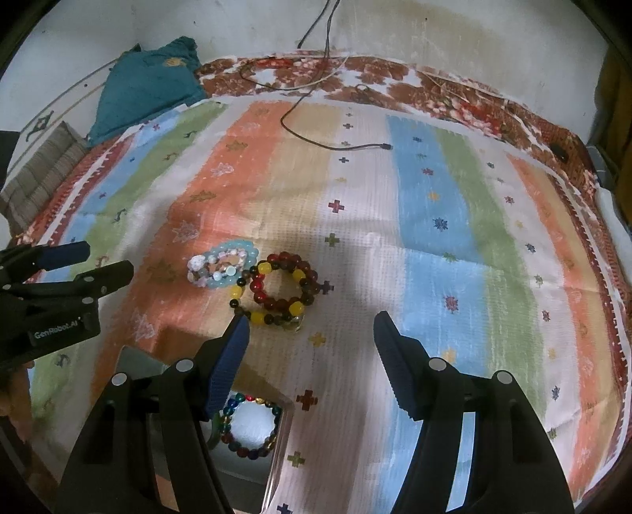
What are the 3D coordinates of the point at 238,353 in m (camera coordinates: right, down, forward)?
(-0.034, 0.042, 0.100)

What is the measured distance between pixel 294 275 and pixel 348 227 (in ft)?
0.289

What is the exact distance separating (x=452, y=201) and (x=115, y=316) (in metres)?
0.477

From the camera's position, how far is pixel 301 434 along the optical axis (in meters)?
0.168

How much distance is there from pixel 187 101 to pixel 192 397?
742 mm

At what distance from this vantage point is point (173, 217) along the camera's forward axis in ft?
0.956

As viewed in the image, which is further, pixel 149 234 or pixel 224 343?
pixel 149 234

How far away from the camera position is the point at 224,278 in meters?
0.251

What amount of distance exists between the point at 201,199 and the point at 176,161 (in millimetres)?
142

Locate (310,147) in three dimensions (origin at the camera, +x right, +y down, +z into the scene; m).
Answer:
(-0.009, -0.187, 0.380)

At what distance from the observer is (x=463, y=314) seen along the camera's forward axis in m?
0.225

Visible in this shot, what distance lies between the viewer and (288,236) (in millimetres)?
280

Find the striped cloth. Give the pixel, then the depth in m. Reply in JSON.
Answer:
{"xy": [435, 222], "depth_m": 0.294}

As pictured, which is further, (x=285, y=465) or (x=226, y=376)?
(x=285, y=465)

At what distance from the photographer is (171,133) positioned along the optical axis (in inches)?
16.98

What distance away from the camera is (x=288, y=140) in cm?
39.1

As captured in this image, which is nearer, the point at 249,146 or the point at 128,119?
the point at 249,146

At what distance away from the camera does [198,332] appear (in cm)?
21.5
